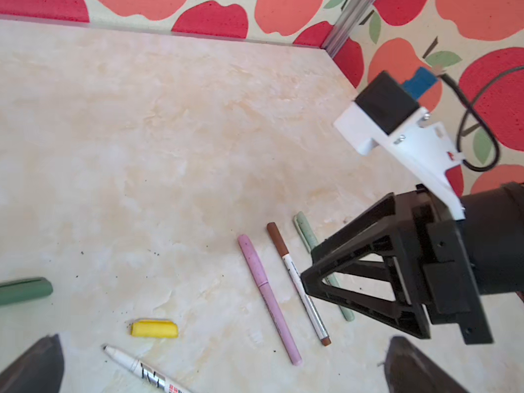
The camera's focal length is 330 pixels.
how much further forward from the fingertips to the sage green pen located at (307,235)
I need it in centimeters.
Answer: approx. 29.4 cm
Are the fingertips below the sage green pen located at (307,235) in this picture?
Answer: yes
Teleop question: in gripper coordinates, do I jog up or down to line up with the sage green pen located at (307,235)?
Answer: down
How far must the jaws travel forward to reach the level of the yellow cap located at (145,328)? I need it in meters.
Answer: approx. 0.144 m
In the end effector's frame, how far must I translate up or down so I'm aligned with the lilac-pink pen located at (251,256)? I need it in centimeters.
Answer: 17.7 cm down
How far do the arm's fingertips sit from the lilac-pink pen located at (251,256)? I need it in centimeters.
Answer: approx. 29.8 cm
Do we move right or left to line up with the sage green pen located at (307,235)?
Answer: right
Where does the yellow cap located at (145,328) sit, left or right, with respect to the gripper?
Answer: left
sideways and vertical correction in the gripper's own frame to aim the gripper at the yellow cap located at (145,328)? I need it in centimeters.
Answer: 6.6 cm left, 17.1 cm down
